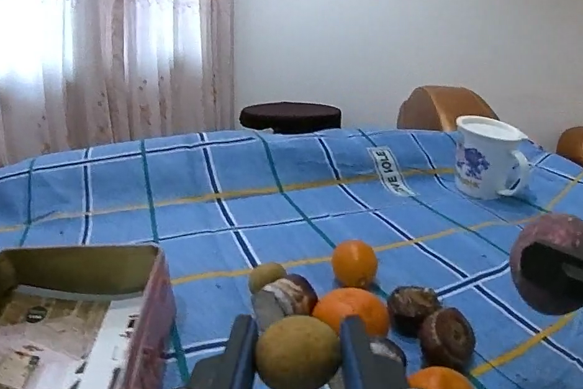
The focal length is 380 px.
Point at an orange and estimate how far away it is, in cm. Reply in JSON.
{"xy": [341, 304], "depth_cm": 21.7}
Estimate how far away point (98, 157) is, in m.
0.422
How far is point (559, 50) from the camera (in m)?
2.017
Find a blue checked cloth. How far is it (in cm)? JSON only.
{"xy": [228, 202], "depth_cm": 42.4}
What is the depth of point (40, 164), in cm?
39.6
